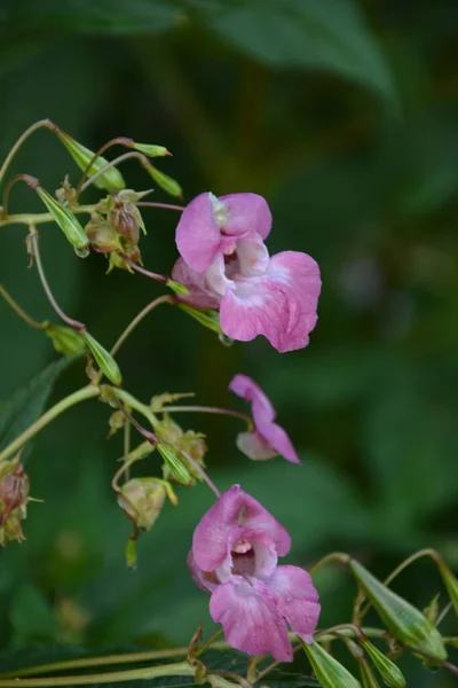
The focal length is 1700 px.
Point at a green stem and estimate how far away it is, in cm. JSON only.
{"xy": [208, 411], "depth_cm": 35.6}
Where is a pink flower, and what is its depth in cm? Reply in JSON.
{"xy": [252, 577], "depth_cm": 33.9}
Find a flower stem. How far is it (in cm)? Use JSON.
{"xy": [47, 287], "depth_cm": 33.2}
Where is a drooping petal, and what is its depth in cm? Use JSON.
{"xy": [275, 303], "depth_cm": 33.9}
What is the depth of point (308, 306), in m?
0.341
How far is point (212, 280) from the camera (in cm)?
34.2
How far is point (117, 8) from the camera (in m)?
0.469
